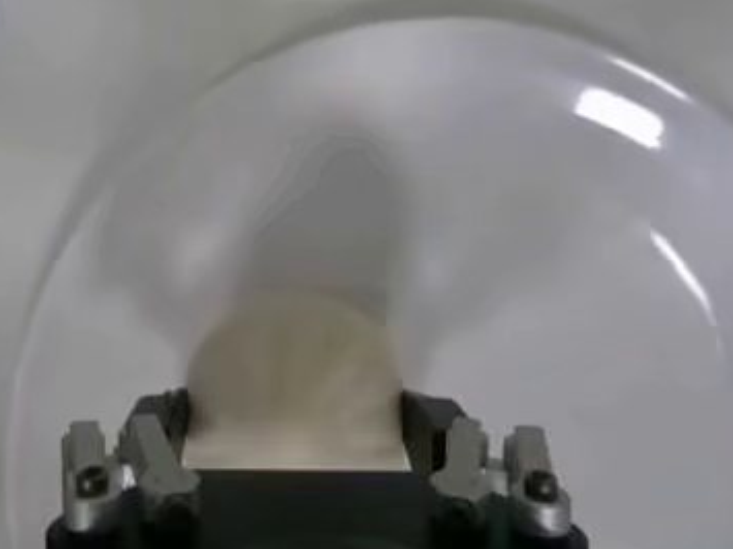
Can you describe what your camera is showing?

My black and grey gripper has a pale beige, rounded object between its jaws, above a large, shiny, whitish round dish.

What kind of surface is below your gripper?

A glossy, whitish round dish

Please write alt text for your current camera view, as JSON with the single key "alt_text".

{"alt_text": "A robot gripper with a beige rounded object between its jaws, over a shiny whitish round dish"}

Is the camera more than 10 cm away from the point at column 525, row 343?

Yes

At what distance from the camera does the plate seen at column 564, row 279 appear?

It's 27.8 cm away.

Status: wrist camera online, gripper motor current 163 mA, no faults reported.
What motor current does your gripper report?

My gripper motor current is reported as 163 mA.

